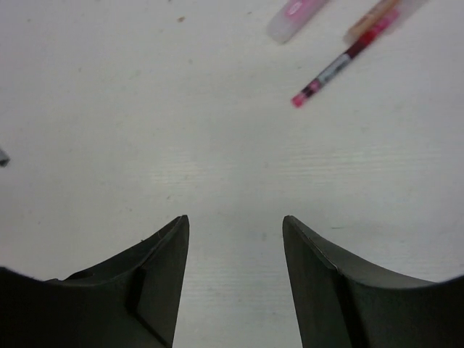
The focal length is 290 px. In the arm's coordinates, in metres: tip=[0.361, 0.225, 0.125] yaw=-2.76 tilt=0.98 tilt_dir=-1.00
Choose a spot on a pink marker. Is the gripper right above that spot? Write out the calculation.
Pink marker: at (297, 14)
Going straight down, the gripper lands at: (269, 207)
Gap right in the image ≈ 0.028 m
Gap up in the image ≈ 0.170 m
Image right, in the arm's axes = (cos(yaw), sin(yaw)) = (cos(-2.76), sin(-2.76)) = (-0.928, -0.372)
Image up, in the arm's axes = (-sin(yaw), cos(yaw)) = (0.372, -0.928)
Move = gap right × image right + gap up × image up = 0.028 × (-0.928, -0.372) + 0.170 × (0.372, -0.928) = (0.037, -0.168) m
Goal = tip + move = (0.361, 0.225) + (0.037, -0.168) = (0.398, 0.057) m
Length of the move = √(0.037² + (-0.168)²) = 0.172 m
Lined up (within 0.02 m)? 0.172 ≥ 0.02, so no
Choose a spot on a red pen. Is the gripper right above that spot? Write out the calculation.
Red pen: at (330, 72)
Going straight down, the gripper lands at: (269, 207)
Gap right in the image ≈ 0.055 m
Gap up in the image ≈ 0.116 m
Image right, in the arm's axes = (cos(yaw), sin(yaw)) = (cos(-2.76), sin(-2.76)) = (-0.928, -0.372)
Image up, in the arm's axes = (-sin(yaw), cos(yaw)) = (0.372, -0.928)
Move = gap right × image right + gap up × image up = 0.055 × (-0.928, -0.372) + 0.116 × (0.372, -0.928) = (-0.008, -0.128) m
Goal = tip + move = (0.361, 0.225) + (-0.008, -0.128) = (0.353, 0.097) m
Length of the move = √((-0.008)² + (-0.128)²) = 0.128 m
Lined up (within 0.02 m)? 0.128 ≥ 0.02, so no
